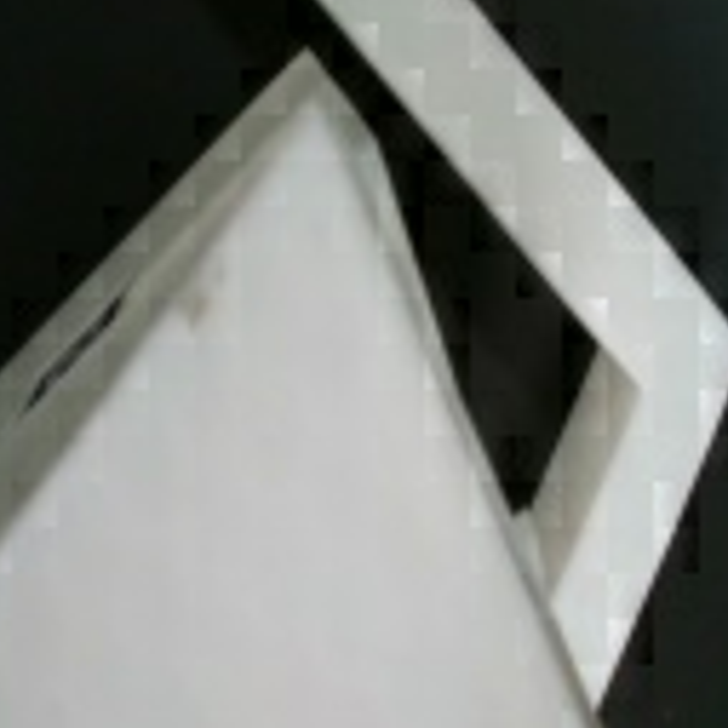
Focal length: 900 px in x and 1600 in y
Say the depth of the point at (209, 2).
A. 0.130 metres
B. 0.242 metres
B
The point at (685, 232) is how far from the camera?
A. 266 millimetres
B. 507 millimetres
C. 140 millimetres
A
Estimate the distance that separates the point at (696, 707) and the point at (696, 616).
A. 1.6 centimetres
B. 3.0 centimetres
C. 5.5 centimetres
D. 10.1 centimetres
A
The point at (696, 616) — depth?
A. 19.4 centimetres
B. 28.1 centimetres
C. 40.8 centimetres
B
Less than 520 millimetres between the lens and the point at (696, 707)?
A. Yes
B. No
A
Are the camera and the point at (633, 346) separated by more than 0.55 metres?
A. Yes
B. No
B
